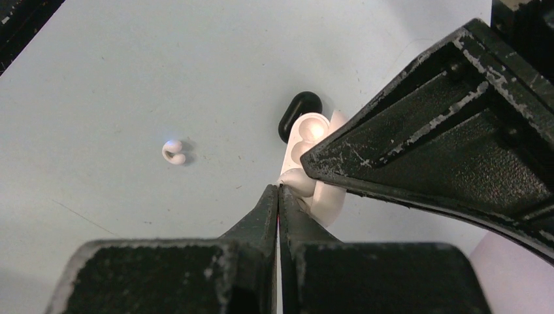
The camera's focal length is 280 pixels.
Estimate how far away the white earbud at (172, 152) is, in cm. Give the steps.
True span ≈ 2.7 cm
Opposite edges: (170, 141), (176, 164)
Span in the image = √((176 - 170)² + (164 - 141)²) = 24 px
Depth = focal length × true span / span in the image = 280 × 2.7 / 24 = 31.5 cm
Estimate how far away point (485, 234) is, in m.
0.539
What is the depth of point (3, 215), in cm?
27.3
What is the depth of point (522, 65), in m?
0.082
